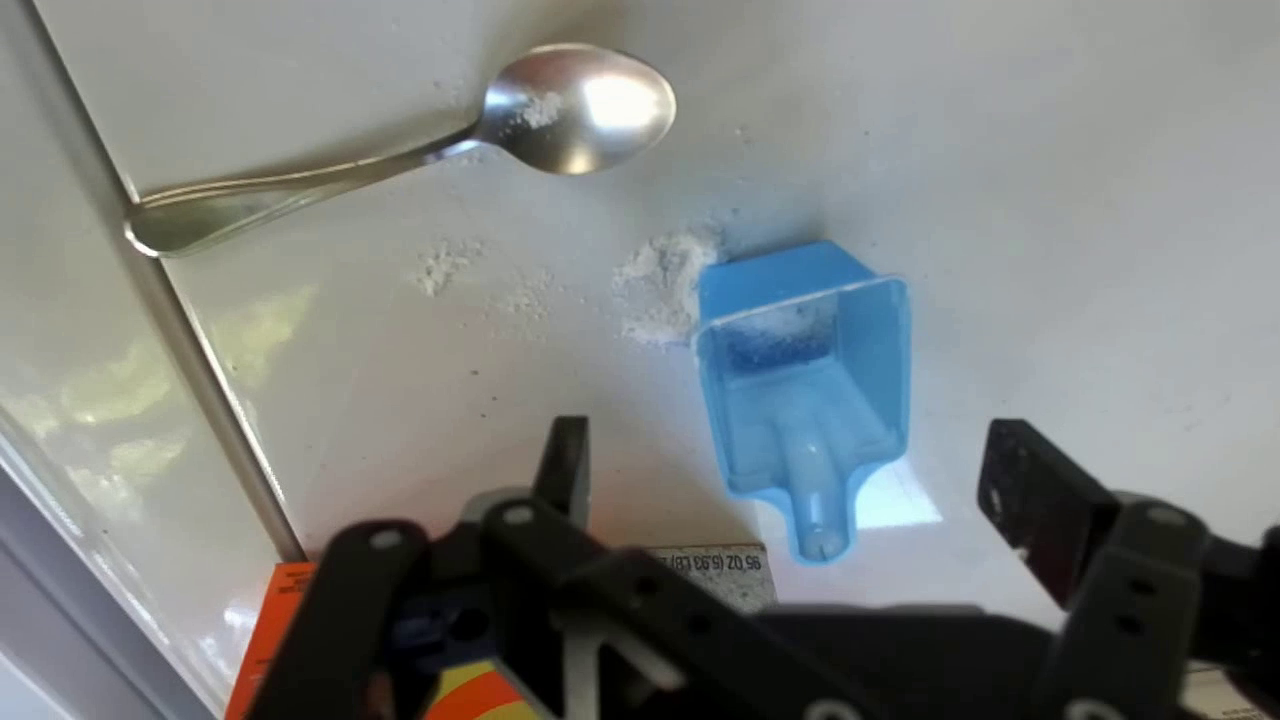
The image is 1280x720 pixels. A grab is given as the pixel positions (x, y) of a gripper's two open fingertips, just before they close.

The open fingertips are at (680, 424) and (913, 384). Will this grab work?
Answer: Yes

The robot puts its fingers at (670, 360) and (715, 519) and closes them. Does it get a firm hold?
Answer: No

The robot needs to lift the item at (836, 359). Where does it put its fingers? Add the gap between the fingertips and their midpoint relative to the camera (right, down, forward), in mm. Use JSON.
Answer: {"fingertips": [[672, 402], [917, 364]], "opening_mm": 84, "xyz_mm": [51, 7, 252]}

